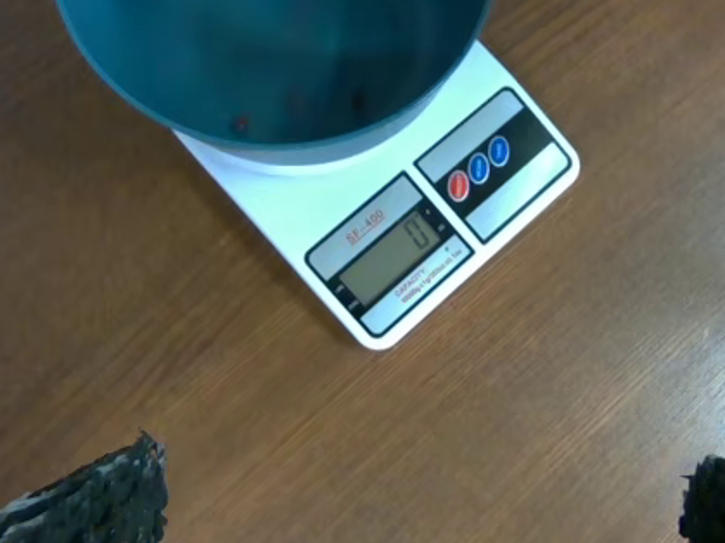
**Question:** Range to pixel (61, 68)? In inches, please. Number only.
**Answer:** 13.1

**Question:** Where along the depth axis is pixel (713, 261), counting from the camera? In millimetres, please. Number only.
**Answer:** 293

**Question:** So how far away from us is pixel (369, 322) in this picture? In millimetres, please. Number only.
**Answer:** 282

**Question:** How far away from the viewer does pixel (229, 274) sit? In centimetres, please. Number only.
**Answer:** 30.7

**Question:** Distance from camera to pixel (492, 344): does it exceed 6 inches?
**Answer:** Yes

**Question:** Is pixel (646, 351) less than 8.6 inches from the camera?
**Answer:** No

